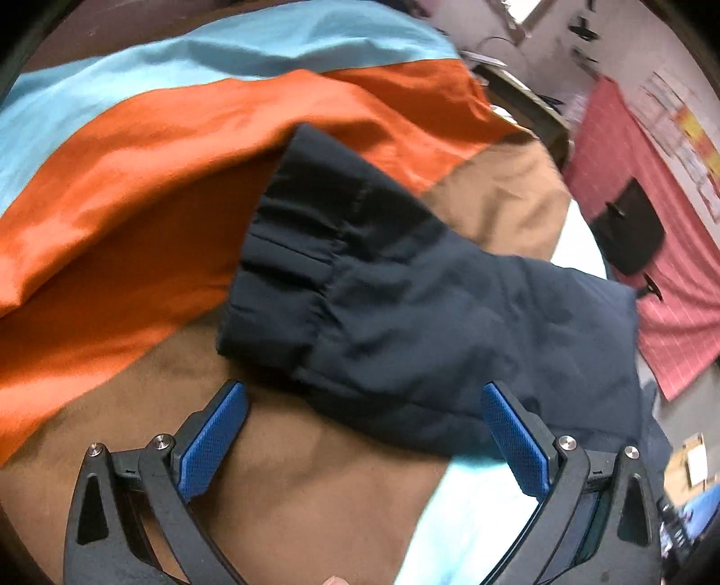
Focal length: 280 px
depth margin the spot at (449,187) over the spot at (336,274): 6 in
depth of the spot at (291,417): 5 in
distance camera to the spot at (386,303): 5 in
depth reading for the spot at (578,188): 47 in
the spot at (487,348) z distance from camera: 5 in
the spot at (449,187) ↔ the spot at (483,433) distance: 9 in
